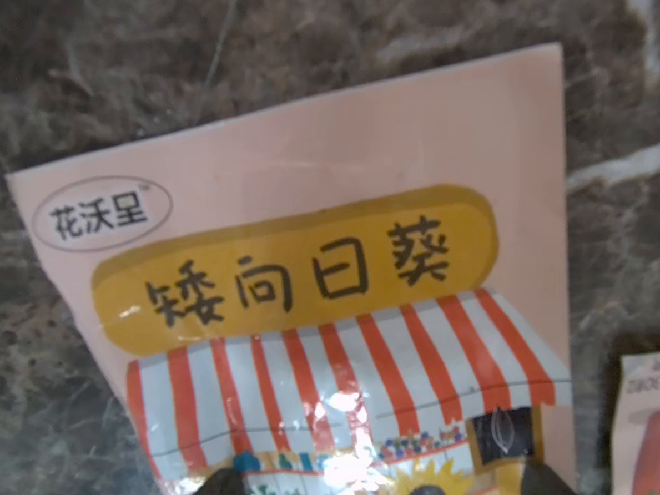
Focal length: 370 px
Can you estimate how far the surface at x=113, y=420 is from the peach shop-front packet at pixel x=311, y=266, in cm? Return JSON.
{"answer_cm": 6.8}
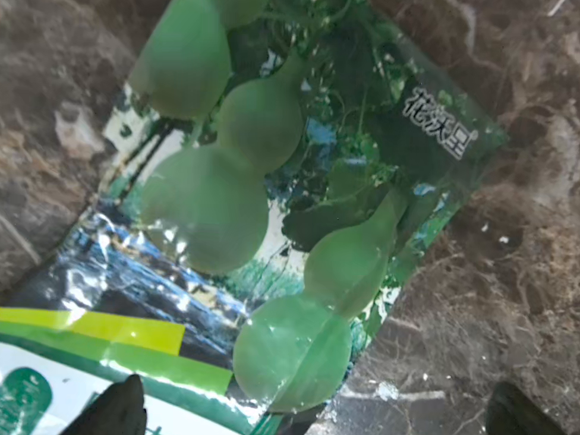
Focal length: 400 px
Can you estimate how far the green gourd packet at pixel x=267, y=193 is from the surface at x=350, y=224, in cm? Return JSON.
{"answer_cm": 2.9}
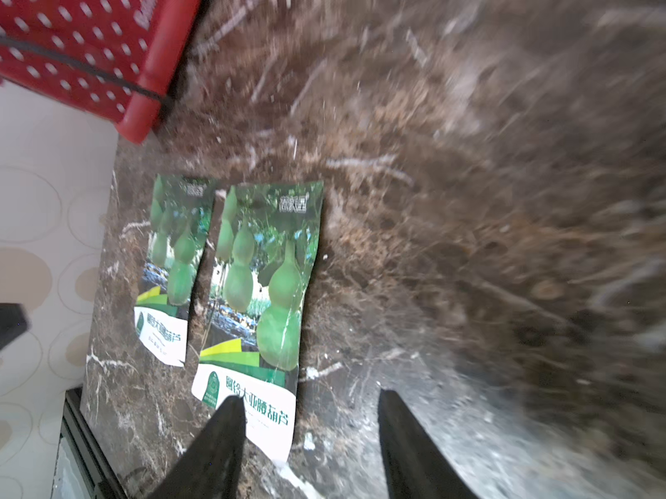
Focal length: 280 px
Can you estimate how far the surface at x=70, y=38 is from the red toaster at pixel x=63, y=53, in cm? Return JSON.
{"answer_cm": 1.5}
